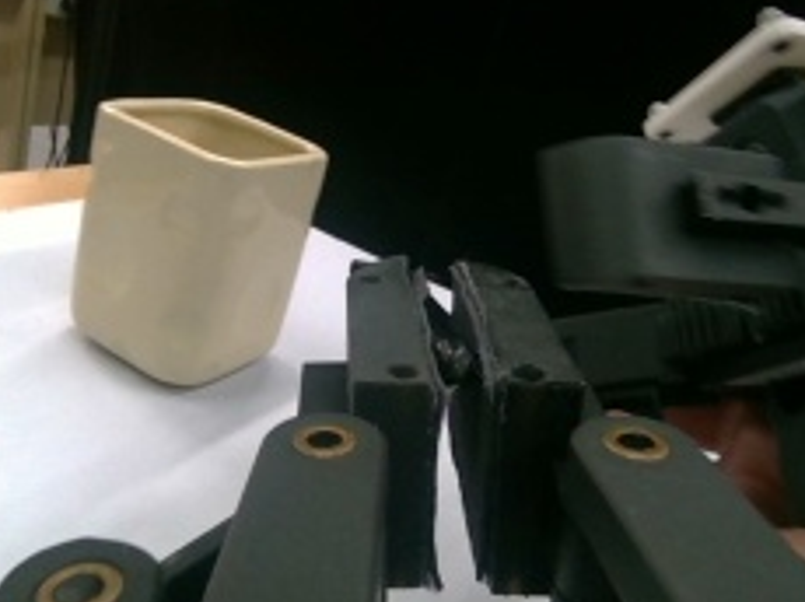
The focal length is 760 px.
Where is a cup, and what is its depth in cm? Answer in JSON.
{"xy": [194, 243], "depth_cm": 30.5}
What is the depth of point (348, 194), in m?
1.10
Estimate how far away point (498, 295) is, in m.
0.10
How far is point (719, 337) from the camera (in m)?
0.18
